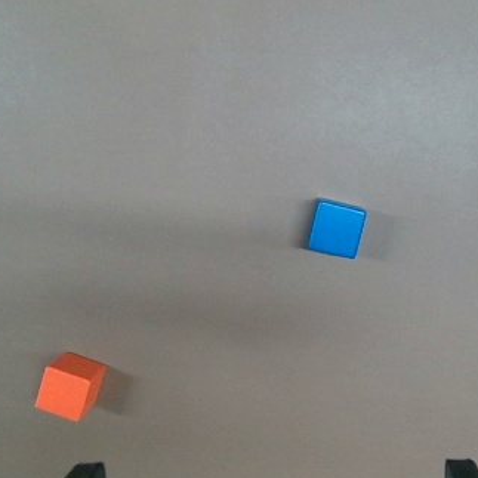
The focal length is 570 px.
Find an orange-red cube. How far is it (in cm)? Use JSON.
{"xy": [71, 381], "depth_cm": 60.3}
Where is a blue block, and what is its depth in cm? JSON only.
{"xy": [338, 222], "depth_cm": 57.3}
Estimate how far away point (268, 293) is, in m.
0.633
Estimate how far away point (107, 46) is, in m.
0.588
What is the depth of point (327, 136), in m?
0.601
